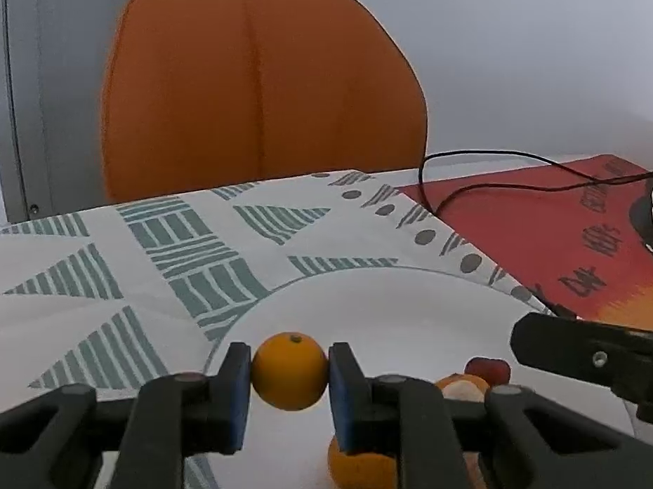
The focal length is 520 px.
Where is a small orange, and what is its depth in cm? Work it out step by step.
Pixel: (291, 365)
Endpoints: (289, 332), (289, 410)
Size in pixels = 410 - 332 = 78 px
Real size ≈ 2.2 cm
Depth = focal length · real size / size in pixels = 520 · 2.2 / 78 = 14.7 cm
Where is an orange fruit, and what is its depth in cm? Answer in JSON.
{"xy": [366, 473], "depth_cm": 19.0}
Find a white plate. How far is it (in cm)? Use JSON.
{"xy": [404, 321], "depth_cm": 29.0}
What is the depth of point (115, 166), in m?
0.556
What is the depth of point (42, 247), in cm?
34.9
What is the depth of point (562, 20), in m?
0.747
